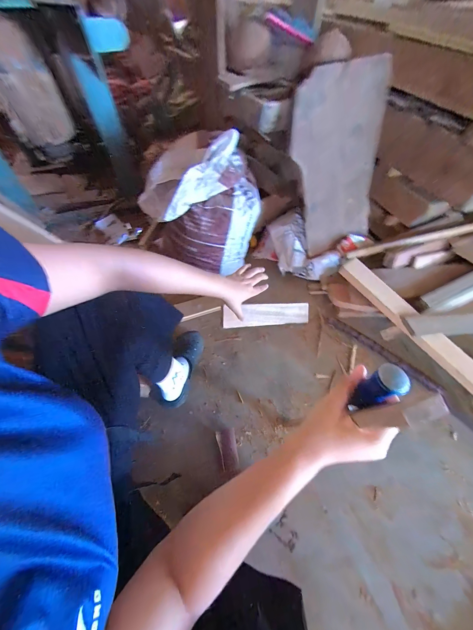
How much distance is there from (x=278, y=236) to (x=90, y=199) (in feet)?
3.23

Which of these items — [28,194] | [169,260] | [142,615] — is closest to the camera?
[142,615]

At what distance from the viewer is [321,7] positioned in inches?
26.42

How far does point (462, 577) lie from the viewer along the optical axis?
51.0cm

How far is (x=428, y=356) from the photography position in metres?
0.70

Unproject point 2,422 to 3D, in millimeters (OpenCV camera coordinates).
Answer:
(-171, 79, 168)

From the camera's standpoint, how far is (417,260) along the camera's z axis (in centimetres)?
84.2

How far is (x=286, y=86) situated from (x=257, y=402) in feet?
3.23

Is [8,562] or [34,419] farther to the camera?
[34,419]

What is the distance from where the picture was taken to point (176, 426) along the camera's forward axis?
662 mm

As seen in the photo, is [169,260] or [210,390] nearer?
[169,260]

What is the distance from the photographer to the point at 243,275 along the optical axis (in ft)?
1.85

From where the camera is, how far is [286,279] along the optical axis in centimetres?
96.2

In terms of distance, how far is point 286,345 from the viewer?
82.8cm

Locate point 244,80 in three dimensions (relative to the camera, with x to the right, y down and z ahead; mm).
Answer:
(23, -670, 654)

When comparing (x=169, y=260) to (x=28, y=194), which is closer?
(x=169, y=260)

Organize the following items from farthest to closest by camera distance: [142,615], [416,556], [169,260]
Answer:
1. [416,556]
2. [169,260]
3. [142,615]

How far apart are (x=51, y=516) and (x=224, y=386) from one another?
1.891 ft

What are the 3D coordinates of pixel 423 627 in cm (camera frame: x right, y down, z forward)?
(38.6, 64.8, 47.4)

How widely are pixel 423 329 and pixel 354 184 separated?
536 mm

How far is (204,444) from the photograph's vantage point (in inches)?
25.42

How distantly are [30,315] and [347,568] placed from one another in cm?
79.8

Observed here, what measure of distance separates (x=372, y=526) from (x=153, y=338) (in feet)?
2.27
